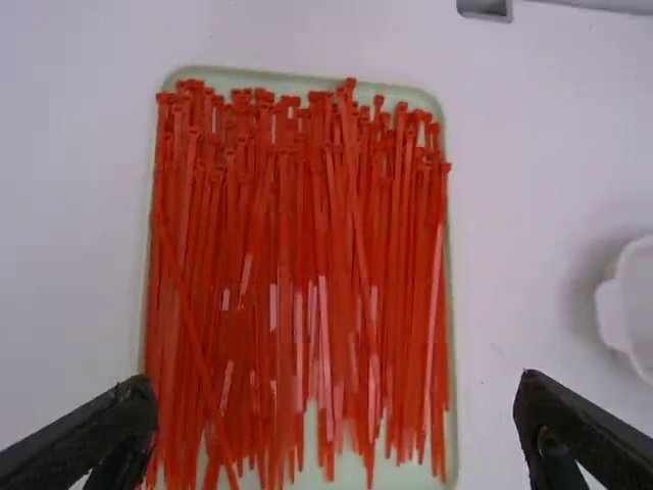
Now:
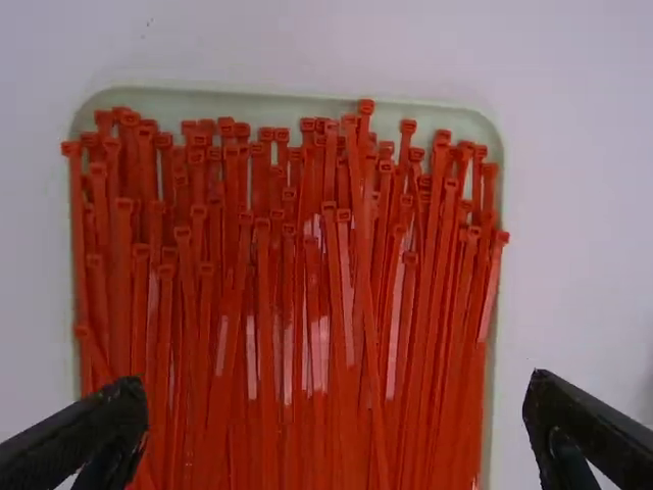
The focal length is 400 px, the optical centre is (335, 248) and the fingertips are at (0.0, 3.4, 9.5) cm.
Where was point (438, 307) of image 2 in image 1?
[406, 211]
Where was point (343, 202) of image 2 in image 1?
[336, 142]
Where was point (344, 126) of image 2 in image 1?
[337, 94]
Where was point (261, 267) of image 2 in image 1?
[282, 180]
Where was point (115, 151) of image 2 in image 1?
[188, 102]
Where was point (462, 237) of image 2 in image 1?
[420, 168]
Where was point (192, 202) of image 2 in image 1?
[237, 134]
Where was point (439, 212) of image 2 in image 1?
[402, 152]
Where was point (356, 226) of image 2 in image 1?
[346, 157]
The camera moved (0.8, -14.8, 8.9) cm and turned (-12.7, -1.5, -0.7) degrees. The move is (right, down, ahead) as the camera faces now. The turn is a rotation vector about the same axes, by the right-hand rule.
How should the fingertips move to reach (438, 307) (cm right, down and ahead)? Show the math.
Same point in image 1: (406, 211)
Lens distortion: small
Without the rotation = (406, 211) rotated by (12.7, 1.5, 0.7) degrees = (422, 119)
Shift in y = 119 - 307 = -188 px
Pixels from centre = 119 - 248 = -129 px
Depth = (focal length · move down - pixels from centre · move ahead) / shift = (400 · (-14.8) - (-129) · 8.9) / (-188) = (-5920 - (-1148.1)) / (-188) = -4771.9 / (-188) = 25.4 cm
Right of the camera = (x - centre x) · depth / focal length = (438 - 335) · 25.4 / 400 = 6.5 cm
Down from the camera = (y - centre y) · depth / focal length = (307 - 248) · 25.4 / 400 = 3.7 cm
Offset = (right, down, depth) - fingertips = (6.5, 3.7, 25.4) - (0.0, 3.4, 9.5) = (6.5, 0.3, 15.9) cm
Would the fingertips close on that exact spot? no
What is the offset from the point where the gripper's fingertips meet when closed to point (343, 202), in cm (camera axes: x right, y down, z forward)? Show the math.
Same point in image 1: (336, 142)
Lens distortion: small
Without the rotation = (336, 142) rotated by (12.7, 1.5, 0.7) degrees = (349, 39)
Shift in y = 39 - 202 = -163 px
Pixels from centre = 39 - 248 = -209 px
Depth = (focal length · move down - pixels from centre · move ahead) / shift = (400 · (-14.8) - (-209) · 8.9) / (-163) = (-5920 - (-1860.1)) / (-163) = -4059.9 / (-163) = 24.9 cm
Right of the camera = (x - centre x) · depth / focal length = (343 - 335) · 24.9 / 400 = 0.5 cm
Down from the camera = (y - centre y) · depth / focal length = (202 - 248) · 24.9 / 400 = -2.9 cm
Offset = (right, down, depth) - fingertips = (0.5, -2.9, 24.9) - (0.0, 3.4, 9.5) = (0.5, -6.3, 15.4) cm
Would the fingertips close on that exact spot? no
